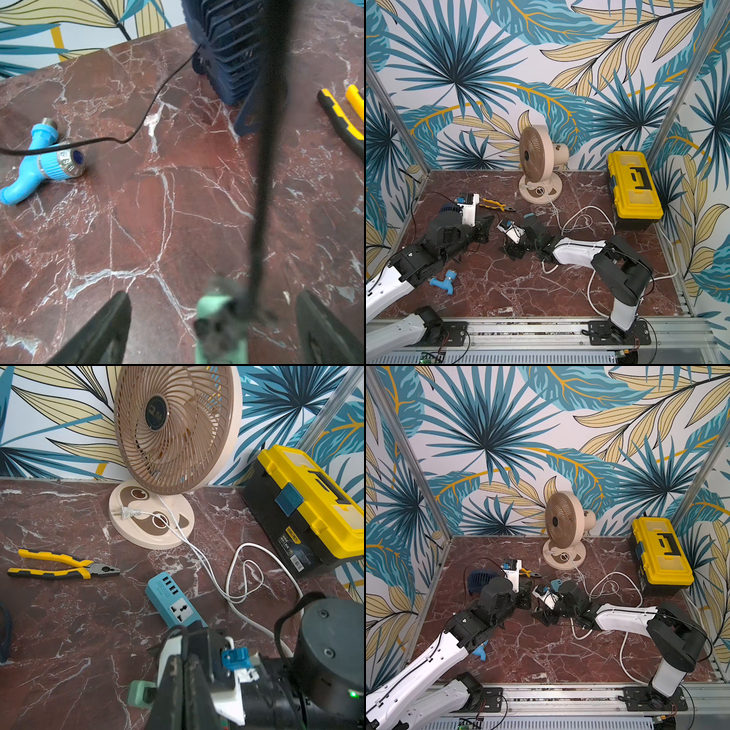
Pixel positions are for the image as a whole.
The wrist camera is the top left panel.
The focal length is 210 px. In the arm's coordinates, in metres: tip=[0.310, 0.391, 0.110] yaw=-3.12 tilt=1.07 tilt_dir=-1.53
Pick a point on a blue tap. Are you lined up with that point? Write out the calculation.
Blue tap: pixel (44, 160)
Spot straight below the gripper: (216, 318)
Gap right in the image ≈ -0.182 m
Gap up in the image ≈ 0.132 m
Image right, in the arm's axes = (cos(yaw), sin(yaw)) = (cos(-3.12), sin(-3.12)) = (-1.000, -0.022)
Image up, in the arm's axes = (-sin(yaw), cos(yaw)) = (0.022, -1.000)
Move = gap right × image right + gap up × image up = -0.182 × (-1.000, -0.022) + 0.132 × (0.022, -1.000) = (0.185, -0.128) m
New position = tip + move = (0.310, 0.391) + (0.185, -0.128) = (0.495, 0.263) m
Distance to move = √(0.185² + (-0.128)²) = 0.225 m
Lined up (within 0.02 m)? 0.225 ≥ 0.02, so no
